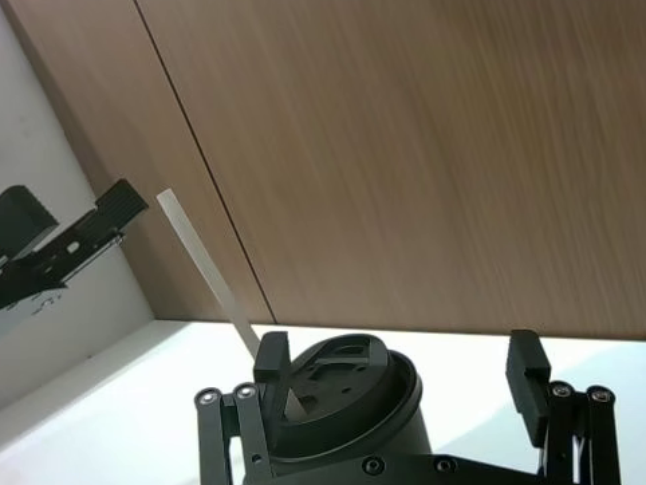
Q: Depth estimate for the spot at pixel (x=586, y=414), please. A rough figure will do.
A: 0.14 meters
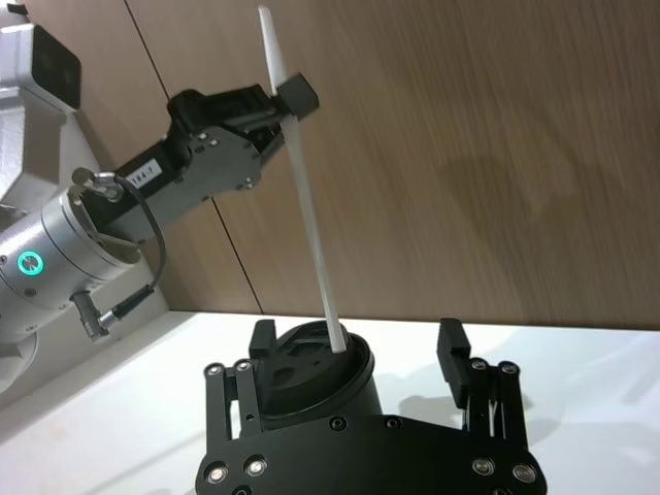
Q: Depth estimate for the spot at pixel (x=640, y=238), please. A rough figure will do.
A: 0.30 meters
